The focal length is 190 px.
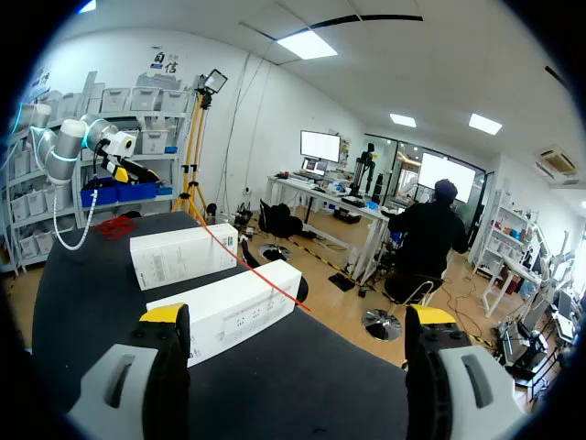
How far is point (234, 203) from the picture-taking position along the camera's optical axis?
2951 millimetres

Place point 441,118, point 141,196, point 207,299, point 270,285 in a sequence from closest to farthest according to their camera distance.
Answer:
1. point 207,299
2. point 270,285
3. point 141,196
4. point 441,118

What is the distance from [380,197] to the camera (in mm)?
5388

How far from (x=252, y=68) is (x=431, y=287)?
3330 millimetres

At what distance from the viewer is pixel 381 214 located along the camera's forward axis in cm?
165.8

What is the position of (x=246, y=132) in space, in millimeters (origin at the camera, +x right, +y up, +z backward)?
(-773, 1386, -2612)

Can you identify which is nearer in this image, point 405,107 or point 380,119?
point 405,107

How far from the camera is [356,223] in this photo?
13.139 ft

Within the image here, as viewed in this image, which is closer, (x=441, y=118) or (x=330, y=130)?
(x=441, y=118)

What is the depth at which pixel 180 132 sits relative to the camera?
171.8 cm

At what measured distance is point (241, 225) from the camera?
8.629ft

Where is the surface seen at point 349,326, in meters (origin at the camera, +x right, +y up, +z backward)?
(0.397, -0.792, -1.311)

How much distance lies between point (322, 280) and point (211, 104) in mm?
2545

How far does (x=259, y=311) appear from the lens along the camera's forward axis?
30.3cm

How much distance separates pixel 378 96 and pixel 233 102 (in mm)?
2618

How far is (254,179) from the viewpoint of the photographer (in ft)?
10.099

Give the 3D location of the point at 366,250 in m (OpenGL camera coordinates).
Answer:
(0.677, -0.259, -1.812)

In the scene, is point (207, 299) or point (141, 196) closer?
point (207, 299)

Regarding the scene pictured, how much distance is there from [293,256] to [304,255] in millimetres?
144

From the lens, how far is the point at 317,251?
2.417 metres

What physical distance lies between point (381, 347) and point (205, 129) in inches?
117.25

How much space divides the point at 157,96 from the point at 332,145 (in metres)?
2.112

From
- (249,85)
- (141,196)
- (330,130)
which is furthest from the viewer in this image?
(330,130)
